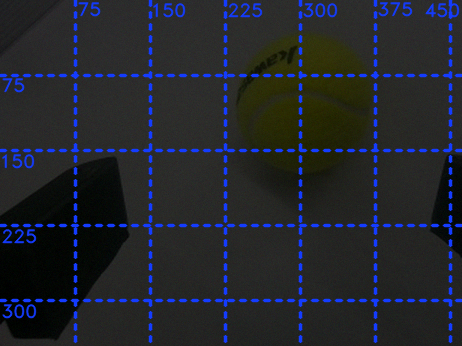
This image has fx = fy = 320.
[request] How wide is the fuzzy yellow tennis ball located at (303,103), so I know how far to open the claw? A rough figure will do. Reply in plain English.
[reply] The fuzzy yellow tennis ball located at (303,103) measures 0.06 meters across.
